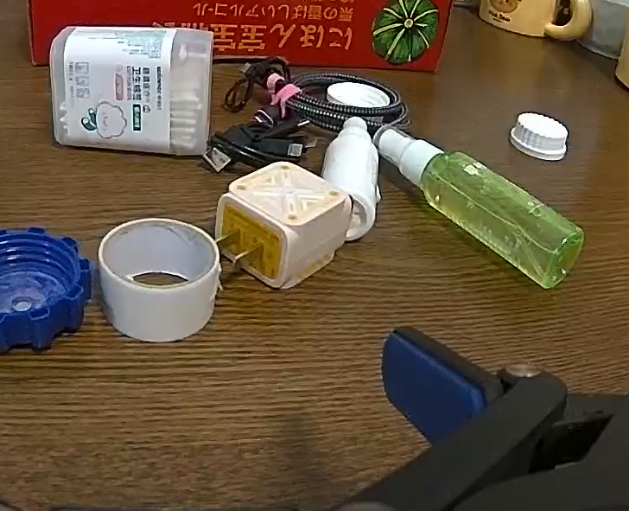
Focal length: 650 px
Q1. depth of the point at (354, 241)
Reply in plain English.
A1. The z-distance from the camera to the point at (354, 241) is 0.303 meters.

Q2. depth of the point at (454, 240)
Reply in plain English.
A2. The z-distance from the camera to the point at (454, 240) is 0.316 meters.

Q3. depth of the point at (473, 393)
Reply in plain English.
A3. The z-distance from the camera to the point at (473, 393) is 0.110 meters.

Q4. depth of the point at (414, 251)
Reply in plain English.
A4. The z-distance from the camera to the point at (414, 251) is 0.305 meters.

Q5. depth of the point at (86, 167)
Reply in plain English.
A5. The z-distance from the camera to the point at (86, 167) is 0.320 meters.

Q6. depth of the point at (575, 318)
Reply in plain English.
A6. The z-distance from the camera to the point at (575, 318) is 0.280 meters.

